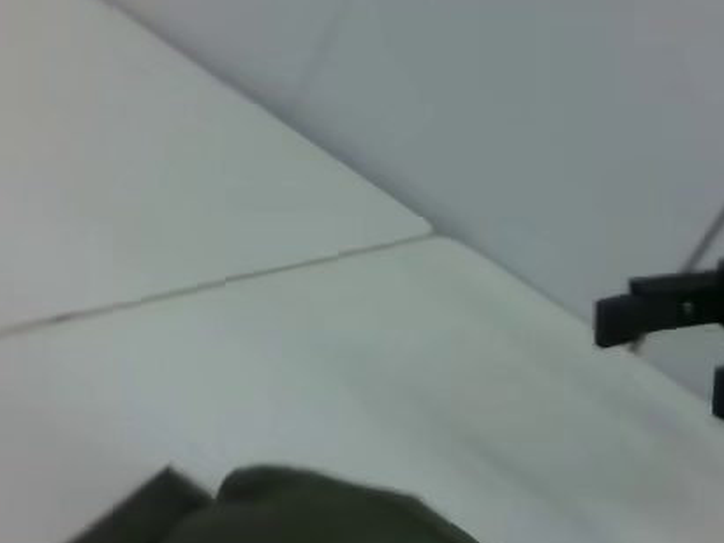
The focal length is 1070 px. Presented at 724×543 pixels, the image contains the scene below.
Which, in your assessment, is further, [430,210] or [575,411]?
[430,210]

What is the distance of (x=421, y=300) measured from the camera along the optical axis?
2.512 ft

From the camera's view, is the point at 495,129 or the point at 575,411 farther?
the point at 495,129

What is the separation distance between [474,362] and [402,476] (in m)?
0.19

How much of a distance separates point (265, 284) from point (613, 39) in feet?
1.22

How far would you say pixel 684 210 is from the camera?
85.8cm

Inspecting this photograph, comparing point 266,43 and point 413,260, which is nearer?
point 413,260

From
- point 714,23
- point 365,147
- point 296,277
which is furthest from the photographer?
point 365,147

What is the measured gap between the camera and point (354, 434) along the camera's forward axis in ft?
1.82

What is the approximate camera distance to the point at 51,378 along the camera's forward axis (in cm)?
47.3

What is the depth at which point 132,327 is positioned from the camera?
0.54 m

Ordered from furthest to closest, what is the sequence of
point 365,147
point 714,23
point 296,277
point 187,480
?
point 365,147
point 714,23
point 296,277
point 187,480

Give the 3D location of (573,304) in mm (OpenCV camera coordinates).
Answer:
(177, 28, 906)

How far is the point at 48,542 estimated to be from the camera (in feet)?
1.25

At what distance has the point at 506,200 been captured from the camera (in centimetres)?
92.0

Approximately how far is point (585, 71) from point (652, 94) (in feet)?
0.18

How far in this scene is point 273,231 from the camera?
746 millimetres

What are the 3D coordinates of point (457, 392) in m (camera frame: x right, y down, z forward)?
(0.058, 0.074, 0.658)

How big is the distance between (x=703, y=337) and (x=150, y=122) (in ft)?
1.53

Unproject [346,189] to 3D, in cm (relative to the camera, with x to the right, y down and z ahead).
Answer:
(-1.3, -6.9, 90.3)

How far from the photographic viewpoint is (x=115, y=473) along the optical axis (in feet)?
1.42

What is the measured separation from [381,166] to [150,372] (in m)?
0.49

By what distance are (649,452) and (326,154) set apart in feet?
1.36
